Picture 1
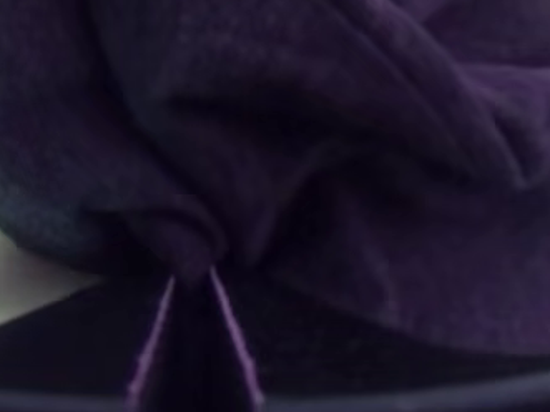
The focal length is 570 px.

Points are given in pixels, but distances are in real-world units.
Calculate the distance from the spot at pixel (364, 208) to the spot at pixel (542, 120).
53 millimetres
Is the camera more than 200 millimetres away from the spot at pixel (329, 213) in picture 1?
no
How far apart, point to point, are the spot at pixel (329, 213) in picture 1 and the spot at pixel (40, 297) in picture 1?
70 millimetres
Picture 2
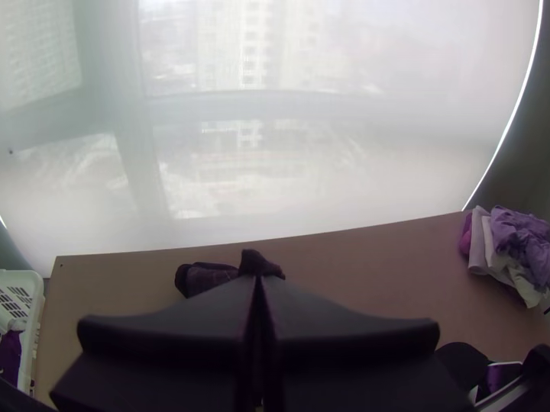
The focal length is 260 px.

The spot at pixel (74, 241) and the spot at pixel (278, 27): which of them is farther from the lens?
the spot at pixel (74, 241)
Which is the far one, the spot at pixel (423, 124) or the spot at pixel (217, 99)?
the spot at pixel (423, 124)
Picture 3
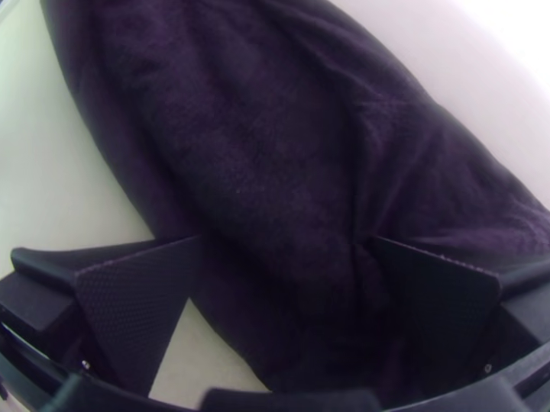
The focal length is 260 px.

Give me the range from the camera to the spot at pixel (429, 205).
97 millimetres
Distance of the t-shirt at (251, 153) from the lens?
107 millimetres
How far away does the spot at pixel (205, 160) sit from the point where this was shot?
106 millimetres
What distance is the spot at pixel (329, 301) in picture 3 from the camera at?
100 millimetres
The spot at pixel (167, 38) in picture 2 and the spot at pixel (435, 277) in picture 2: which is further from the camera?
the spot at pixel (435, 277) in picture 2
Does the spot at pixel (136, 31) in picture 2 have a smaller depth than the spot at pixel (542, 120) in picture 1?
no
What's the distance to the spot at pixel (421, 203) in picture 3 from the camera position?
98 millimetres
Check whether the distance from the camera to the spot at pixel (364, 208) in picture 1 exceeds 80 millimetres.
yes
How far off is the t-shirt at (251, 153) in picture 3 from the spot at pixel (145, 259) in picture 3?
61 millimetres
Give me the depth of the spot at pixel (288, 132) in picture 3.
109 millimetres
